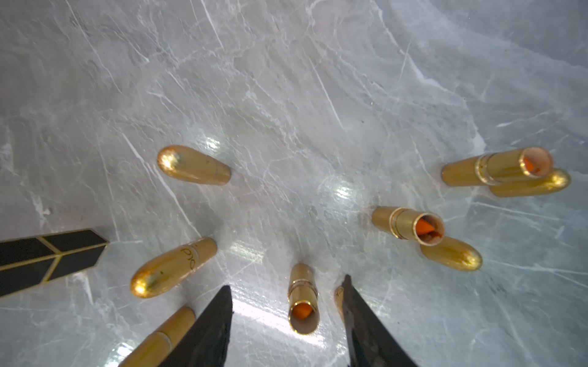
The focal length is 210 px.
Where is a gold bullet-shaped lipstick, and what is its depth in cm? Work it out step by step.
Position in the image: (170, 268)
Opposite edges: (165, 253), (181, 281)
Apparent span = √((181 − 165)² + (281 − 253)²) = 32 px
Real span ≈ 1.8 cm
Distance from the camera = focal length × real span ÷ apparent span = 210 × 1.8 ÷ 32 = 11.8 cm
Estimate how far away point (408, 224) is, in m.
0.11
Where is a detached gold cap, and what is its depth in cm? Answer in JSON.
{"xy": [454, 254], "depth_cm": 13.2}
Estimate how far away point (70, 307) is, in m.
0.17
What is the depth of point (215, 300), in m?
0.08
